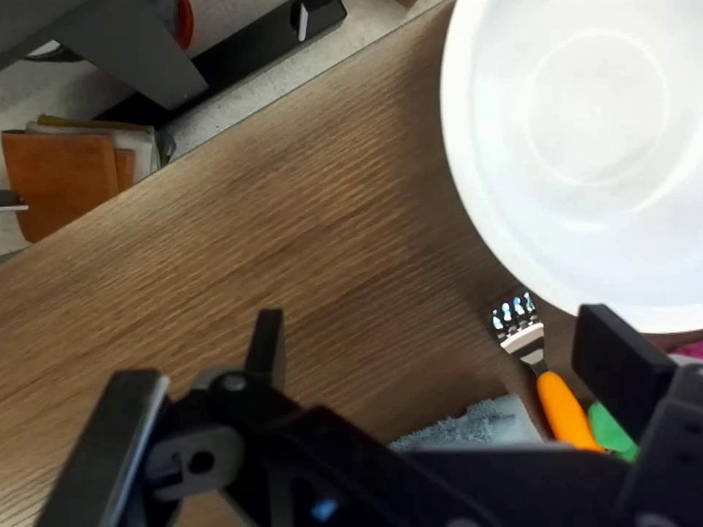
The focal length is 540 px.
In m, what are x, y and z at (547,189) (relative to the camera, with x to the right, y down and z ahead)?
(0.106, -0.040, 0.293)

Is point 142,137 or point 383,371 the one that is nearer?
point 383,371

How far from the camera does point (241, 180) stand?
0.284m

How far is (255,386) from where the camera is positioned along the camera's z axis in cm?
11.3

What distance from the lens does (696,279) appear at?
26.8 cm

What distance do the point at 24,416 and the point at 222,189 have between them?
0.542 ft

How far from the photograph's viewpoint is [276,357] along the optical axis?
13.0 cm

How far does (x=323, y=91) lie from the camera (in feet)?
0.924

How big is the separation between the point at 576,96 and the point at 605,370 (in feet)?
0.640

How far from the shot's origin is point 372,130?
28.7 centimetres

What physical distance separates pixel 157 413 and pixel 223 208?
194 mm

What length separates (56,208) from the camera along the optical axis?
2.621ft

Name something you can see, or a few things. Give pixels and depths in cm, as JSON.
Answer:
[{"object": "orange fork", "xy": [556, 397], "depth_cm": 31.4}, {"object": "bowl", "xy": [602, 110], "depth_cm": 29.4}]

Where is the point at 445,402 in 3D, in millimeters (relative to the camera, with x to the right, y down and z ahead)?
(56, 83, 320)

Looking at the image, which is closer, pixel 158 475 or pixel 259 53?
pixel 158 475

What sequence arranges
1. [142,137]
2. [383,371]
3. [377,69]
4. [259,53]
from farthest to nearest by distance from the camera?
[259,53] → [142,137] → [383,371] → [377,69]

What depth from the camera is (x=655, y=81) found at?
29.2 cm

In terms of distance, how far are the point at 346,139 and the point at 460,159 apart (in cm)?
7.2
